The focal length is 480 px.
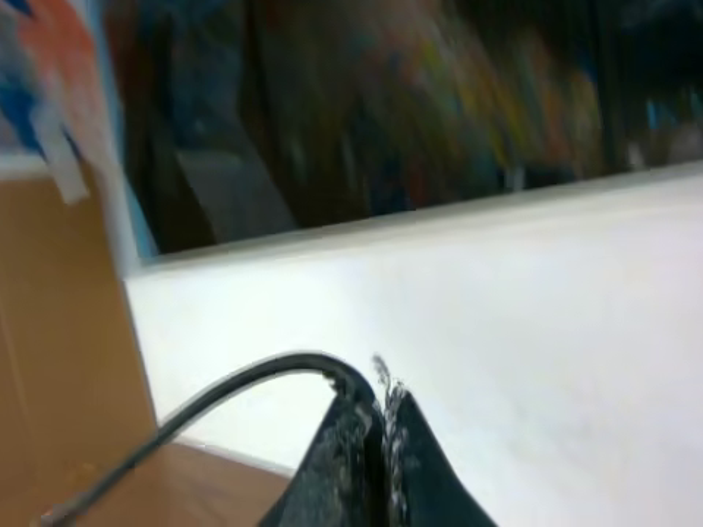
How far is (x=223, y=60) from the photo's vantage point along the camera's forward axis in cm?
103.3

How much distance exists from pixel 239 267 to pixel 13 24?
2.255ft

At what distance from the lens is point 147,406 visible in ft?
3.418

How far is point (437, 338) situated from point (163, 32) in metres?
0.862

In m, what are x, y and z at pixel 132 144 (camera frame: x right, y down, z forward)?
(-0.485, -0.265, 1.063)

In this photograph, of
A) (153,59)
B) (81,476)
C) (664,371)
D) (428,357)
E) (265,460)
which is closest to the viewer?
(664,371)

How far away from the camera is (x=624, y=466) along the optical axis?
0.444 metres

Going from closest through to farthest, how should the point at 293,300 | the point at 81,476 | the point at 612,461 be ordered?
1. the point at 612,461
2. the point at 293,300
3. the point at 81,476

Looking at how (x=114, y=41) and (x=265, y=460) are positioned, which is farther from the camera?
(x=114, y=41)

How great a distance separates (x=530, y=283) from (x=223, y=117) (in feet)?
2.532

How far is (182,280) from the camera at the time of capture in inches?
35.18

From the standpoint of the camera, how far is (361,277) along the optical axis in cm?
61.2

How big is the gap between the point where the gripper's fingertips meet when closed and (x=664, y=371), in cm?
42.2

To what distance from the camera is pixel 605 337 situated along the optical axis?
17.15 inches

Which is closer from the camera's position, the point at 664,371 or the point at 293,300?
the point at 664,371

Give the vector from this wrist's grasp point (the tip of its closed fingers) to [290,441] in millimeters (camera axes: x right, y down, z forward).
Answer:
(-99, 251, 671)

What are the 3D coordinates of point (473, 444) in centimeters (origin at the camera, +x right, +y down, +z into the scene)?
(14.2, 20.9, 54.6)

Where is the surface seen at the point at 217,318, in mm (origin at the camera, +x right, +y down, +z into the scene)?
(-233, 96, 838)

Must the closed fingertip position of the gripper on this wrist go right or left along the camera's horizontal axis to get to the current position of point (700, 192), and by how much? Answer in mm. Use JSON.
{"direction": "right", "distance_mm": 281}

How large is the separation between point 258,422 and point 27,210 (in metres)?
0.599

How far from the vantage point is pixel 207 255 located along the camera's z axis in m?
0.894

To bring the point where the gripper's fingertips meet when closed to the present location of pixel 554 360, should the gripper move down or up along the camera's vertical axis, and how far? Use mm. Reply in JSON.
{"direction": "down", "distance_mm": 64}

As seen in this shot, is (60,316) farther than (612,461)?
Yes

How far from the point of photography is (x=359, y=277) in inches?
24.16

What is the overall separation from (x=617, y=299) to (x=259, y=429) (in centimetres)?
61.1

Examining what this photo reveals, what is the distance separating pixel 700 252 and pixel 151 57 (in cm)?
103.9

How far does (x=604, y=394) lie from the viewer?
44.5cm
